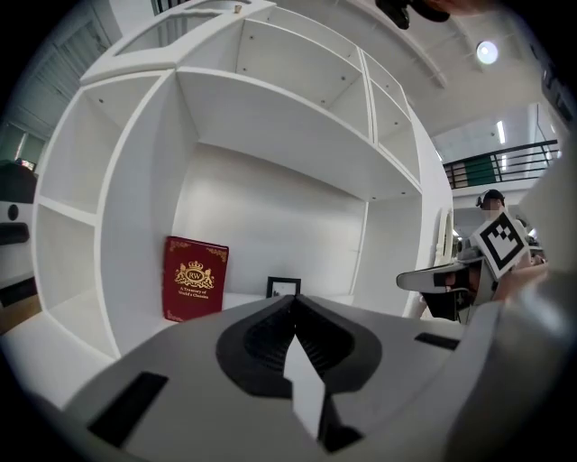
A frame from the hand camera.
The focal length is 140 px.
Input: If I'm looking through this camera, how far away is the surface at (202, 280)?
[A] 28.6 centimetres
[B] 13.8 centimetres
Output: A
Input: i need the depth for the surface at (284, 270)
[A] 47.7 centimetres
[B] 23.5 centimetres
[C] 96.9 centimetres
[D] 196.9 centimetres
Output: A
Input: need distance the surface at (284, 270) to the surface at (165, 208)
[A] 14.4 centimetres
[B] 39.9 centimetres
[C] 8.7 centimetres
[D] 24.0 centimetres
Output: B
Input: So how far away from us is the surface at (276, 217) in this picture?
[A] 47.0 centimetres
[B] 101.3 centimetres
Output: A
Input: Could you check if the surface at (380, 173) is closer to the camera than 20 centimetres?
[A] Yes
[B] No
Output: B
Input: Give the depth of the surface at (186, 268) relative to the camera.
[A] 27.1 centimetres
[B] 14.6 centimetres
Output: A
